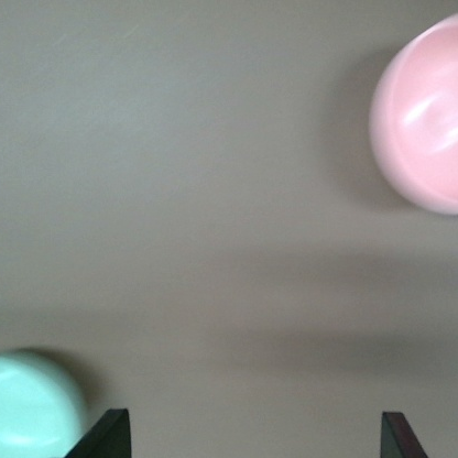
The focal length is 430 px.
Is the green bowl at <10, 407> leftwards compared to the claw? Answer yes or no.
=> Yes
How far does the arm still need to advance before the fingertips are even with the green bowl at <10, 407>? No need to be exact. Say it as you would aloud.
=> Twenty-two centimetres
